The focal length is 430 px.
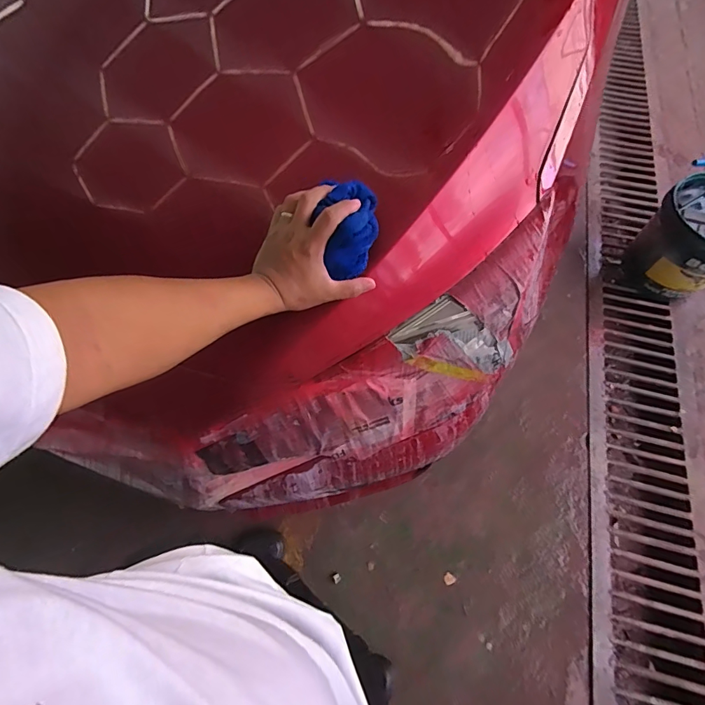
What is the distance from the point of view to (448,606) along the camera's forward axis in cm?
116.1

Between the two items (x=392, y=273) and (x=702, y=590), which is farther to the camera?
(x=702, y=590)

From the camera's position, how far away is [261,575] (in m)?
0.47

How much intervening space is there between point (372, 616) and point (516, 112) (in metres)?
1.17

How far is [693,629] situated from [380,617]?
80.9 centimetres

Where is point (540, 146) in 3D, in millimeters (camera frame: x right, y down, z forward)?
(270, -297, 605)

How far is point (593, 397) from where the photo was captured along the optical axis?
1426mm

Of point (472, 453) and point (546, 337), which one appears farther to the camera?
point (546, 337)

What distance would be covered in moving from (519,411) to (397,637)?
724 millimetres

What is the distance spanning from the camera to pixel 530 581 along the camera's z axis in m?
1.19

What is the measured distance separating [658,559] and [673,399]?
0.49 m

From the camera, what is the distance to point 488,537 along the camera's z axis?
1235 mm

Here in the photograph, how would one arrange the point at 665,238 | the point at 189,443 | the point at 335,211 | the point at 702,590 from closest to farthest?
the point at 335,211 < the point at 189,443 < the point at 702,590 < the point at 665,238

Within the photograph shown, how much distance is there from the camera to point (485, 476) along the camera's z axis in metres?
1.31

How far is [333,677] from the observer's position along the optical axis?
39.9 cm

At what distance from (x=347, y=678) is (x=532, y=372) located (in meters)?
1.20

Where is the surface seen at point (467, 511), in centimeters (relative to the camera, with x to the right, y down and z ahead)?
(33.0, 45.6, 127.1)

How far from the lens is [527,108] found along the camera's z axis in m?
0.59

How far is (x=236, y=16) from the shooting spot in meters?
1.32

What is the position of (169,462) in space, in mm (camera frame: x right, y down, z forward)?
(-293, 175, 684)

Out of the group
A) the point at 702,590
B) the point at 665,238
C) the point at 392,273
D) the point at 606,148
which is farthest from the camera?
the point at 606,148

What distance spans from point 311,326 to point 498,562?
97.5 cm

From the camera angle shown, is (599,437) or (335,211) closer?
(335,211)
